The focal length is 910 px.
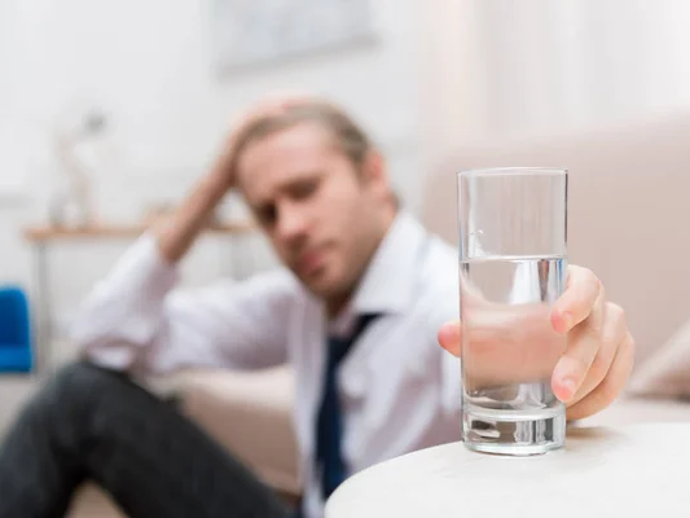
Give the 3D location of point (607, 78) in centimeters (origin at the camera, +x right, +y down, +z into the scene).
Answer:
(70, -48, 241)

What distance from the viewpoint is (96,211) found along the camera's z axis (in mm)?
3671

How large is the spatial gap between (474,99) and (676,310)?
1.34 m

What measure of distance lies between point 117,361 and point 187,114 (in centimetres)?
235

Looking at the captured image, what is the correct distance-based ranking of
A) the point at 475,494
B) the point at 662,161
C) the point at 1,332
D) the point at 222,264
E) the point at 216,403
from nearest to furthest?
the point at 475,494 → the point at 662,161 → the point at 216,403 → the point at 1,332 → the point at 222,264

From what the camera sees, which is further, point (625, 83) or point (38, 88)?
point (38, 88)

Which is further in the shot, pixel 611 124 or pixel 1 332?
pixel 1 332

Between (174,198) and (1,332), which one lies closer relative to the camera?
(1,332)

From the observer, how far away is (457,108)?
2.74 metres

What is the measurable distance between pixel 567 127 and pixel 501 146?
138 mm

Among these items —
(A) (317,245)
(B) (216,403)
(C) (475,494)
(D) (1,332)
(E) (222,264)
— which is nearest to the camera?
(C) (475,494)

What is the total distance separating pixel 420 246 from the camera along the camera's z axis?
1.32 meters

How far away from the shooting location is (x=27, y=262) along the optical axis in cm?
370

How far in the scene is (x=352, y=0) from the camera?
117 inches

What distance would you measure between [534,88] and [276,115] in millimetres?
1415

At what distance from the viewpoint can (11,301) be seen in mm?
2969

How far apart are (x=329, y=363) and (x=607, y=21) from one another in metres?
1.52

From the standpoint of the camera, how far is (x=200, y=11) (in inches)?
138

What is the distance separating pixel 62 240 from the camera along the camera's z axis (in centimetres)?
358

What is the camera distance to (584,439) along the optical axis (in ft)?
1.80

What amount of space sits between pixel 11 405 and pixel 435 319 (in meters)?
2.90

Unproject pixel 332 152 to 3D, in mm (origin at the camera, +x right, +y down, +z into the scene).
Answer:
(-19, -158, 1345)

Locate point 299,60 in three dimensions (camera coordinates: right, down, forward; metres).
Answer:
(-0.16, -0.70, 3.20)
